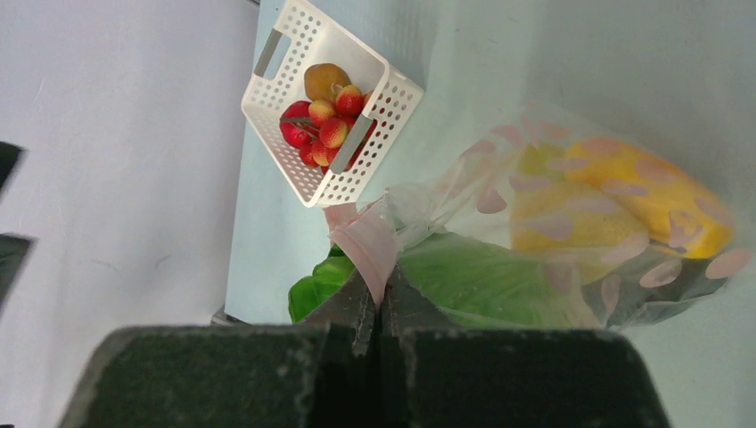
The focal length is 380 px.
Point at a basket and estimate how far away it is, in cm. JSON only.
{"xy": [324, 44], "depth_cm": 65.1}
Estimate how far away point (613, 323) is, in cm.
29.9
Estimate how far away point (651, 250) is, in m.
0.285
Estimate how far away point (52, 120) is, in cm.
62.6
